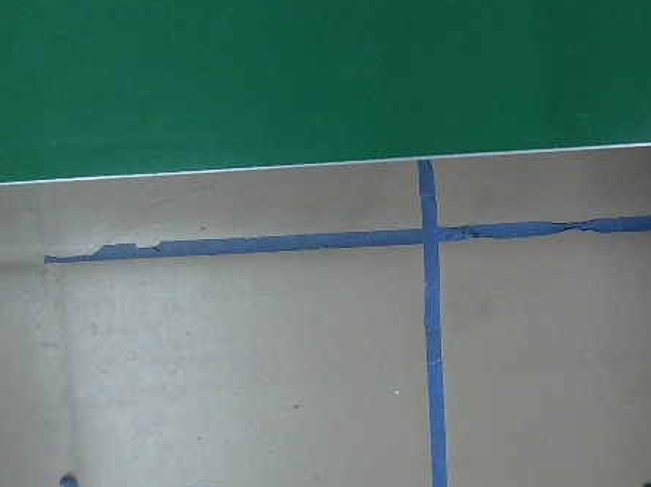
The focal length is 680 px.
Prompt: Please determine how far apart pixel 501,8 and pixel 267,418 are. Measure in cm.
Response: About 29.1 cm apart.

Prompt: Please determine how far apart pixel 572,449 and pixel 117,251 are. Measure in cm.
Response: About 32.7 cm apart.

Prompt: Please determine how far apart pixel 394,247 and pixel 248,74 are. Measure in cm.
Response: About 14.5 cm apart.

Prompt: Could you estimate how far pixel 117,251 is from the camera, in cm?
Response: Somewhere near 45.2 cm.

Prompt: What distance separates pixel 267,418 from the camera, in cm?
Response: Roughly 45.6 cm.

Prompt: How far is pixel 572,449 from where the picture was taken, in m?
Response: I'd estimate 0.445 m.

